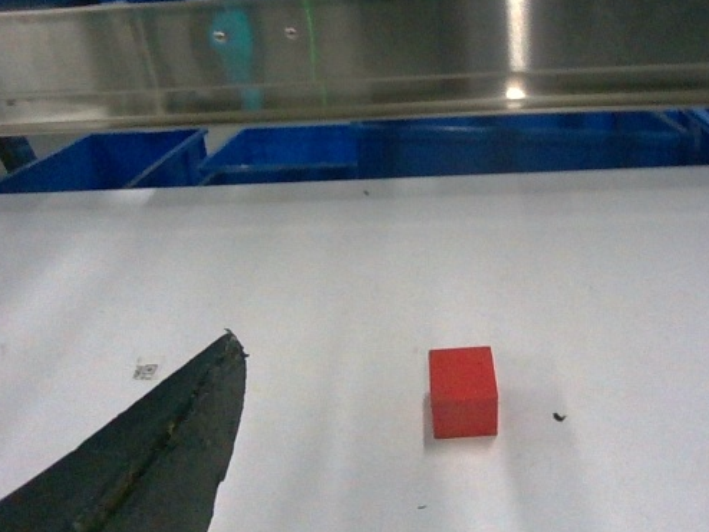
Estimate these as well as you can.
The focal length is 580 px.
What width must the gripper clear to close on the magnetic block near 462,390?
=> 0.036 m.
Which has more distance from the camera: the magnetic block near 462,390 or the white tabletop near 392,257?
=> The white tabletop.
